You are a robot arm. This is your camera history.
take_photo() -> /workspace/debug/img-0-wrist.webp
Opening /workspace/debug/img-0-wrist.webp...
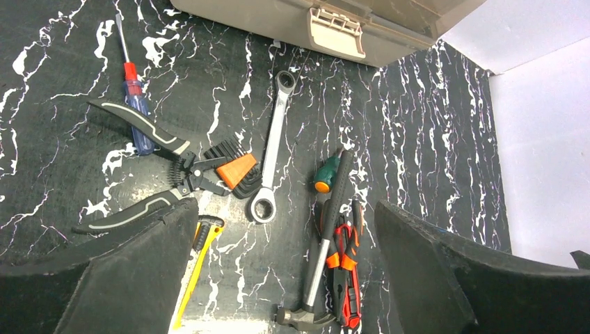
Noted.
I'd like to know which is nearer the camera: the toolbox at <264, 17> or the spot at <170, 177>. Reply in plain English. Depth-wise, of the toolbox at <264, 17> and the spot at <170, 177>, the nearer is the spot at <170, 177>.
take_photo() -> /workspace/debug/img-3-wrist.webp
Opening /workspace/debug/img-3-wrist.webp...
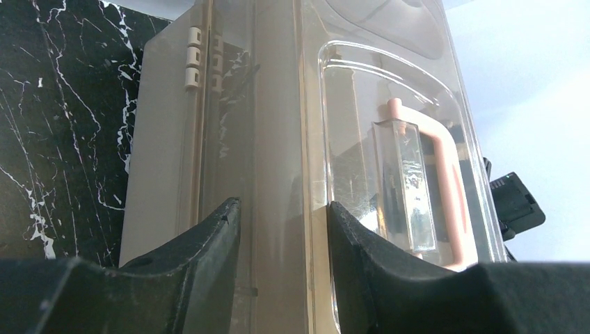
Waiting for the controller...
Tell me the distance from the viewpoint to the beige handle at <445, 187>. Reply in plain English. In camera coordinates, the beige handle at <445, 187> has a depth of 8.4 inches.
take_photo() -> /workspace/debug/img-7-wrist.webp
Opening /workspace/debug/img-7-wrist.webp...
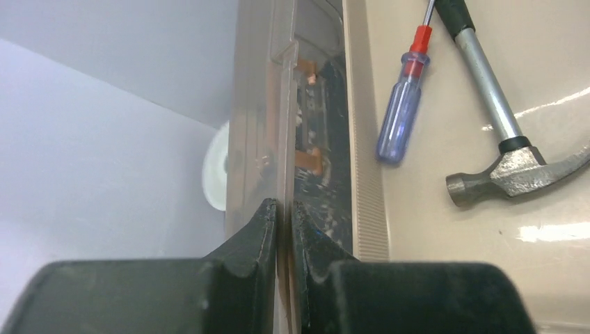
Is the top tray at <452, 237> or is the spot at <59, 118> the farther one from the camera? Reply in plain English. Between the spot at <59, 118> and the top tray at <452, 237>, the one that lies farther from the camera is the spot at <59, 118>.
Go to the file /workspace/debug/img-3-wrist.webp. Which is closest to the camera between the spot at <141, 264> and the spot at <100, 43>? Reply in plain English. Of the spot at <141, 264> and the spot at <100, 43>, the lower depth value goes to the spot at <141, 264>.
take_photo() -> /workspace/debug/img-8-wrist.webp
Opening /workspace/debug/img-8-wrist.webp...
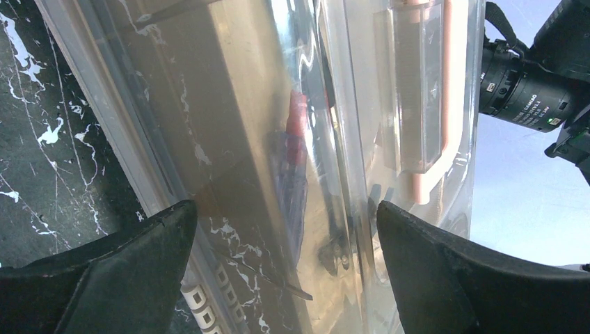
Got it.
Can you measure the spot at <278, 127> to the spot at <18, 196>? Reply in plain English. The distance separating the spot at <278, 127> and the spot at <18, 196> is roughly 8.5 inches.
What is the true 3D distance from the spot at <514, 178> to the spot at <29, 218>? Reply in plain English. The spot at <514, 178> and the spot at <29, 218> sit about 33.3 inches from each other.
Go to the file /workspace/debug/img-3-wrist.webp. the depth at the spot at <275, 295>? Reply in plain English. From where the picture was taken, the spot at <275, 295> is about 5.2 inches away.
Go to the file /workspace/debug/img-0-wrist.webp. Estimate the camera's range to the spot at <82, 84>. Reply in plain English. Seen from the camera, the spot at <82, 84> lies at a depth of 12.5 inches.
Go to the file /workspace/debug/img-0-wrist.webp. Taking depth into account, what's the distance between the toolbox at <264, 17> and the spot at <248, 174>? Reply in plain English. The 3D distance between the toolbox at <264, 17> and the spot at <248, 174> comes to 8.4 inches.
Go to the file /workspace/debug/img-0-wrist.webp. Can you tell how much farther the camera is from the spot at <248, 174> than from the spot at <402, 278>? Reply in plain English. Compared with the spot at <402, 278>, the spot at <248, 174> is farther from the lens by 10.8 inches.
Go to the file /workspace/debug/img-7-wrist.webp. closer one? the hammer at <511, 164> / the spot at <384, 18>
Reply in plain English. Between the spot at <384, 18> and the hammer at <511, 164>, the nearer to the camera turns out to be the hammer at <511, 164>.
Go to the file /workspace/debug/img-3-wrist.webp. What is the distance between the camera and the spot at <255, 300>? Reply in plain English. The spot at <255, 300> sits 5.2 inches from the camera.
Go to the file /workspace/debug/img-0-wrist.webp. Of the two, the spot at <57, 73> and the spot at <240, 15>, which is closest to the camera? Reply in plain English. Out of the spot at <57, 73> and the spot at <240, 15>, closest to the camera is the spot at <57, 73>.
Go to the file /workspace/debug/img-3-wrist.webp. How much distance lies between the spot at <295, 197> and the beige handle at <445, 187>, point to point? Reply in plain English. The distance separating the spot at <295, 197> and the beige handle at <445, 187> is roughly 5.1 inches.
